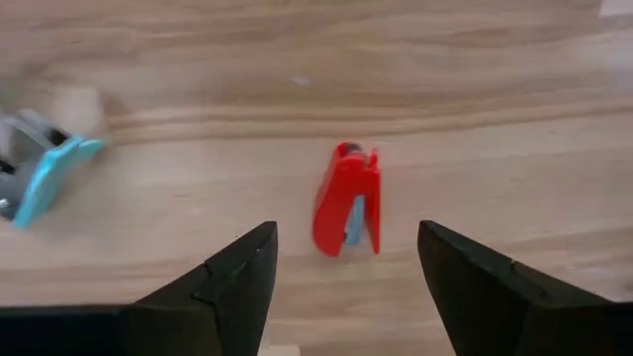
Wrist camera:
Question: If a tape measure were stretched from the light blue remover at column 43, row 178 to the small red staple remover at column 346, row 212, which way would it unroll in the image, right or left?
a) right
b) left
Answer: a

Question: If arms enter from the left and right edges of the photo and the nearer arm always does the grasp, should the left arm take the light blue remover at column 43, row 178?
a) no
b) yes
Answer: b

